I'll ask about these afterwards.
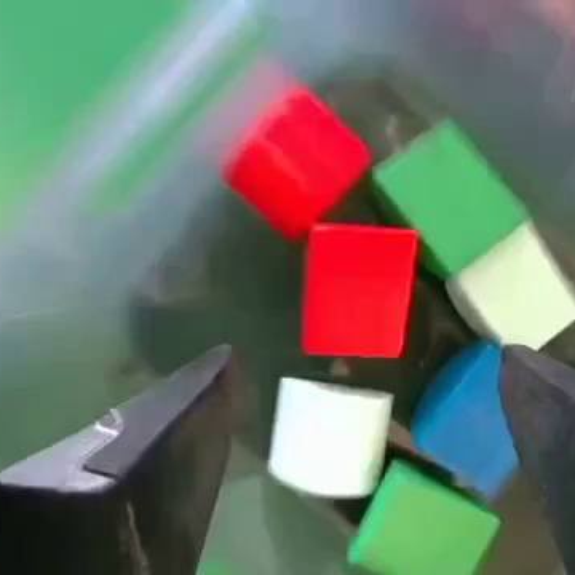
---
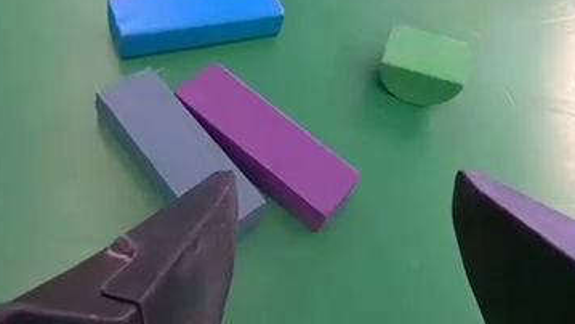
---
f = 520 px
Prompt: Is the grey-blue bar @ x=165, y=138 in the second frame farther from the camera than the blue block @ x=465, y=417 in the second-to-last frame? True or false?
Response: True.

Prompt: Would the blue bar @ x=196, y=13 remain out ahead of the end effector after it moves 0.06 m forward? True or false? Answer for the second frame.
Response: True.

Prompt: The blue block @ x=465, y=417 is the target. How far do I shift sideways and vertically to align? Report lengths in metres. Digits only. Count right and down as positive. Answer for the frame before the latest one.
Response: +0.03, +0.03

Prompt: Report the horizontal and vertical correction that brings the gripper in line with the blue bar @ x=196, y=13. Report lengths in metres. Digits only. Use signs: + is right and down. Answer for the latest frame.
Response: -0.06, -0.01

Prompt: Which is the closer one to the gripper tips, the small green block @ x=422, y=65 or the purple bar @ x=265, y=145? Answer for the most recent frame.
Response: purple bar

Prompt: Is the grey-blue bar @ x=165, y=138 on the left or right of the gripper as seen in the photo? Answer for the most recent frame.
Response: left

